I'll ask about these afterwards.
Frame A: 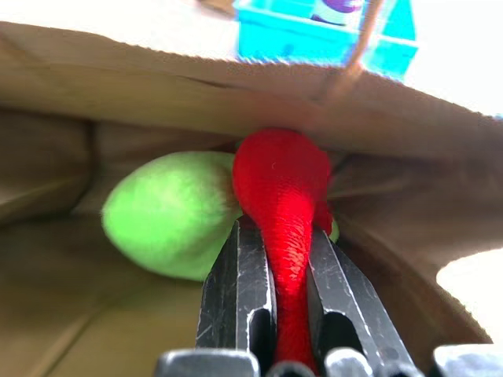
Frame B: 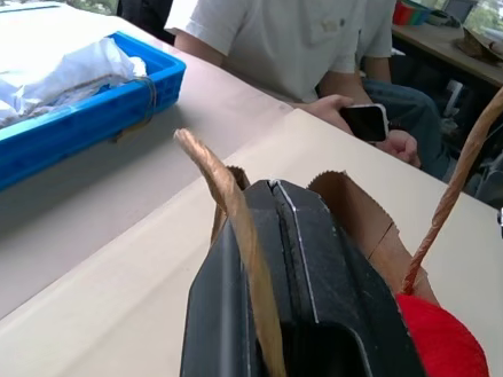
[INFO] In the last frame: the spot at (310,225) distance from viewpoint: 7 centimeters.
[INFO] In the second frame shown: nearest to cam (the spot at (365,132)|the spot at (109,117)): The spot at (109,117).
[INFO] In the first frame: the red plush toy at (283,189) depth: 8 centimeters.
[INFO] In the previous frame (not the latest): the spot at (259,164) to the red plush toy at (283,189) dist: 1 centimeter.
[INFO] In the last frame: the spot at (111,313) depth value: 32 centimeters.
